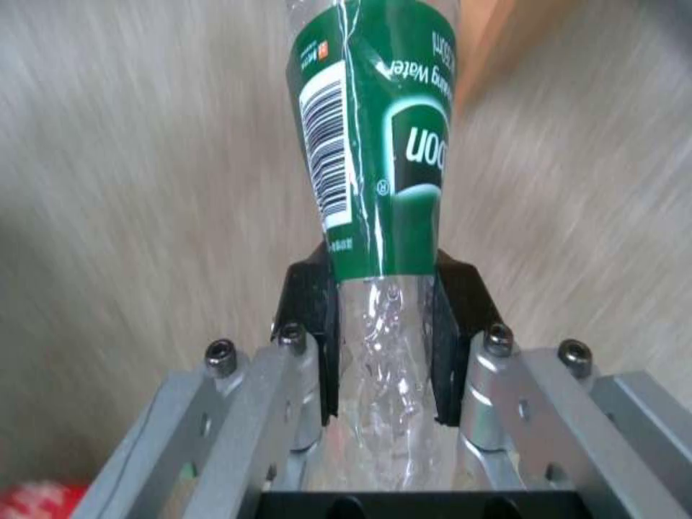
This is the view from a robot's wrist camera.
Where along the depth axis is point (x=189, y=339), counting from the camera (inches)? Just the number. 11.6
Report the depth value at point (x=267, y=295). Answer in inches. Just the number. 12.1
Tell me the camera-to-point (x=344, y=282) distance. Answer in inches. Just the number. 4.5
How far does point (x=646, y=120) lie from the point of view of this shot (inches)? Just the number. 15.9
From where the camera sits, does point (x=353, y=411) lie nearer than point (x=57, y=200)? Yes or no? Yes
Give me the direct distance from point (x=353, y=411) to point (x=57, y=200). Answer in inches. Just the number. 12.8
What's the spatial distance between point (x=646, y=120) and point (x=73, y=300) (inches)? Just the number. 23.8
